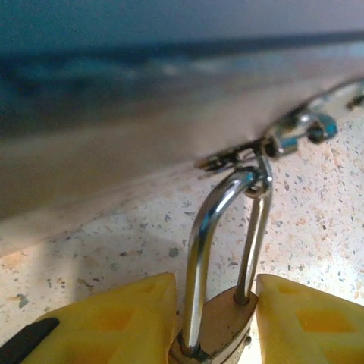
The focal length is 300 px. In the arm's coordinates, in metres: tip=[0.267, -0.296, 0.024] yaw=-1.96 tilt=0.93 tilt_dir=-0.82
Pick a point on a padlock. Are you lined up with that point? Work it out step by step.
Padlock: pixel (214, 329)
Where the gripper would land if lowered straight down: (196, 289)
Error right in the picture ~ 0.000 m
Error up in the picture ~ -0.011 m
Picture right, in the arm's axes = (cos(yaw), sin(yaw)) = (cos(-1.96), sin(-1.96)) = (-0.379, -0.925)
Picture up, in the arm's axes = (-sin(yaw), cos(yaw)) = (0.925, -0.379)
Move = error right * picture right + error up * picture up = 0.000 * (-0.379, -0.925) + (-0.011) * (0.925, -0.379) = (-0.010, 0.004) m
Target = tip + move = (0.267, -0.296) + (-0.010, 0.004) = (0.257, -0.292) m
Distance to move = sqrt((-0.010)**2 + 0.004**2) = 0.011 m
Lined up (within 0.02 m)? 0.011 < 0.02, so yes
